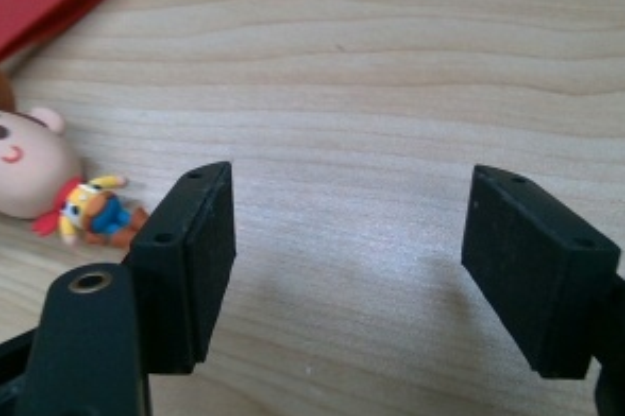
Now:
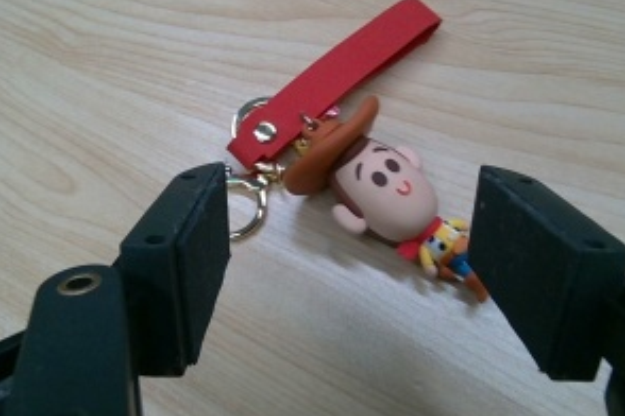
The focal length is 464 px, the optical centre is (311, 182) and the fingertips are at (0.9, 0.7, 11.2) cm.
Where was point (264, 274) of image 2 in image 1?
out of view
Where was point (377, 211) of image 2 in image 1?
out of view
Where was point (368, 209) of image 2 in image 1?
out of view
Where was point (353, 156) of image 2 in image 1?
out of view
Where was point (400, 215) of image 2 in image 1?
[15, 186]
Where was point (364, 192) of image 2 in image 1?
out of view
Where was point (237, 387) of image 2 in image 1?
out of view
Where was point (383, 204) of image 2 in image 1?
out of view
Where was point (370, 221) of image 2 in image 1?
out of view
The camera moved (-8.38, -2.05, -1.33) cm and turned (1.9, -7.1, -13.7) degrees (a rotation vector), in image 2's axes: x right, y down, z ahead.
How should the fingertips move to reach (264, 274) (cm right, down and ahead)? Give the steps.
Match in image 1: out of view, so can't triangulate
Depth ≈ 14.8 cm
Right of the camera = (x - centre x) * depth / focal length = (264 - 311) * 14.8 / 464 = -1.5 cm
Down from the camera = (y - centre y) * depth / focal length = (274 - 182) * 14.8 / 464 = 2.9 cm
Offset = (right, down, depth) - fingertips = (-1.5, 2.9, 14.8) - (0.9, 0.7, 11.2) = (-2.4, 2.2, 3.6) cm
Between the fingers? no
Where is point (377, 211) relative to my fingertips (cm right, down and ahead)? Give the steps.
Match in image 1: out of view, so can't triangulate
Depth ≈ 13.6 cm
Right of the camera = (x - centre x) * depth / focal length = (377 - 311) * 13.6 / 464 = 1.9 cm
Down from the camera = (y - centre y) * depth / focal length = (211 - 182) * 13.6 / 464 = 0.8 cm
Offset = (right, down, depth) - fingertips = (1.9, 0.8, 13.6) - (0.9, 0.7, 11.2) = (1.0, 0.1, 2.4) cm
Between the fingers? no
